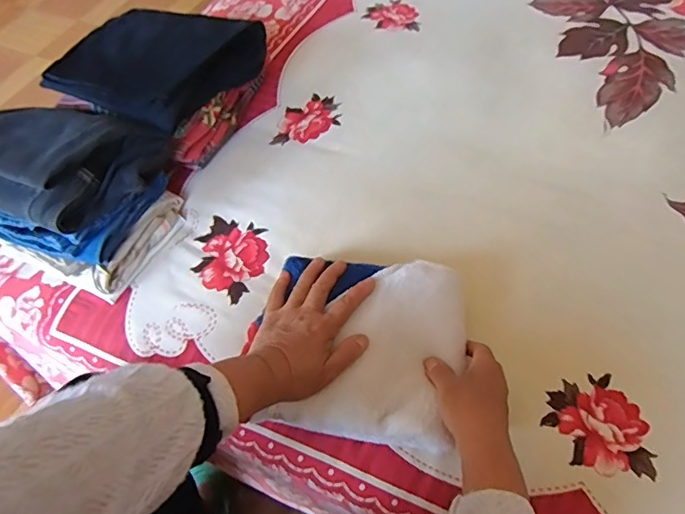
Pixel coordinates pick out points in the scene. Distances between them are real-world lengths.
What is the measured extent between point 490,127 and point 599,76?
204 millimetres

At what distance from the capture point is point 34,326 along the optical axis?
63.2cm

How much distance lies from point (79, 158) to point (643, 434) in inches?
26.12

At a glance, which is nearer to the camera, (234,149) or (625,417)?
(625,417)

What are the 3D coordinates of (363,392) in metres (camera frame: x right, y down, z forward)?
(0.021, 0.135, 0.510)

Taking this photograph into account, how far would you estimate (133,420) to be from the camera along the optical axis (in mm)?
356

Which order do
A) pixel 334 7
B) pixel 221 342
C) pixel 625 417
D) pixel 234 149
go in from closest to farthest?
pixel 625 417, pixel 221 342, pixel 234 149, pixel 334 7

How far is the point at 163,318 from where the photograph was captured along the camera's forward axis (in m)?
0.609

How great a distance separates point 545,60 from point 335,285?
52.7cm

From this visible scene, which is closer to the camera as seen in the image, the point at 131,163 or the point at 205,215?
the point at 131,163

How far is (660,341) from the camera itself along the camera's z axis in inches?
21.95

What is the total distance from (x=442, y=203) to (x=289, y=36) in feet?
1.416

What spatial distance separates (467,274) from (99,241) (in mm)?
440

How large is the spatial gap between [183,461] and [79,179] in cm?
36.7

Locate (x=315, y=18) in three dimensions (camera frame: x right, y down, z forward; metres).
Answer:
(-0.047, -0.424, 0.909)

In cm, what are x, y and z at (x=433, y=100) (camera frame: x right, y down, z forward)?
(13.7, -23.5, 76.7)

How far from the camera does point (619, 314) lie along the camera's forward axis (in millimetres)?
567

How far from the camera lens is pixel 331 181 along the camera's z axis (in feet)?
2.330

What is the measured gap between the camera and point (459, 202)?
671 mm

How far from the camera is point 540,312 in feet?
1.867

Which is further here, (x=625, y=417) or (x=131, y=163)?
(x=131, y=163)

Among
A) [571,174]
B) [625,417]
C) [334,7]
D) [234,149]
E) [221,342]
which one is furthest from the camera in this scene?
[334,7]

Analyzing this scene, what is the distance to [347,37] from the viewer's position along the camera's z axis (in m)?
0.876
